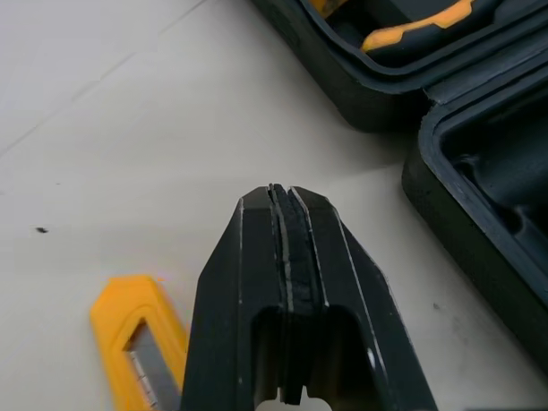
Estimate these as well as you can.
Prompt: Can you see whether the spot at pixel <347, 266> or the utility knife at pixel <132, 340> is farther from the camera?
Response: utility knife at pixel <132, 340>

